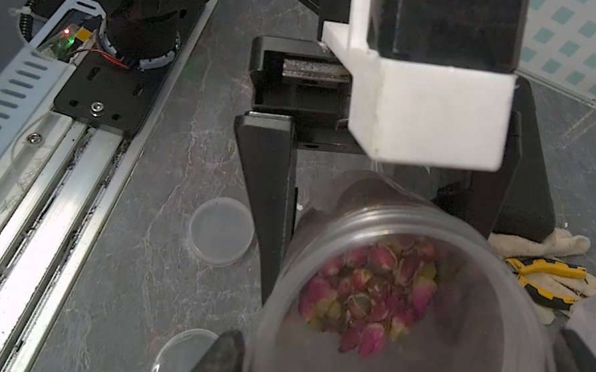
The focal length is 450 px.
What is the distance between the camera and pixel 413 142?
87mm

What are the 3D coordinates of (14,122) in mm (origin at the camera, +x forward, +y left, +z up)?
(438, 230, 55)

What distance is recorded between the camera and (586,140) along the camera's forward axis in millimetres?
664

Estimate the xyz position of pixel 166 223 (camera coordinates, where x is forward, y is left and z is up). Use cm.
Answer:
(43.4, 10.7, -2.6)

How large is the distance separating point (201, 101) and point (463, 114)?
1.437 ft

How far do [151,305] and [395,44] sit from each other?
14.28 inches

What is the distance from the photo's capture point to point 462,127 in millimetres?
85

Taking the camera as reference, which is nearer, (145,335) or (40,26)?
(145,335)

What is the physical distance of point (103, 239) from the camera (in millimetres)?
417

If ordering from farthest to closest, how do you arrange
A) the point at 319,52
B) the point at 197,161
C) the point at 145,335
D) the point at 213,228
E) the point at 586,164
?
1. the point at 586,164
2. the point at 197,161
3. the point at 213,228
4. the point at 145,335
5. the point at 319,52

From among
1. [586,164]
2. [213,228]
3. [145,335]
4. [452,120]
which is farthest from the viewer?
[586,164]

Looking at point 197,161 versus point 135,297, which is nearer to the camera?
point 135,297

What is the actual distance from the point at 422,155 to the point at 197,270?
358mm

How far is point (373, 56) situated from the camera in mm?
87

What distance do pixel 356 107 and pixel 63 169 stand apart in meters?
0.395

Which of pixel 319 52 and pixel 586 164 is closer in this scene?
pixel 319 52

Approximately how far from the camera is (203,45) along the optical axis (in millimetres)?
530

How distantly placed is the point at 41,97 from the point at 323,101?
368mm

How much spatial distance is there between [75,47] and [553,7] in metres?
0.688

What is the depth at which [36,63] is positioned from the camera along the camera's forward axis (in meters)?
0.467

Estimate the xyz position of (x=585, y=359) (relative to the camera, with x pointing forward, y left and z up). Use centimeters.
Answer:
(8.1, -5.5, -3.1)

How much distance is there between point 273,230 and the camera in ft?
0.560

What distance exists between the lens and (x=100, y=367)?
0.379m
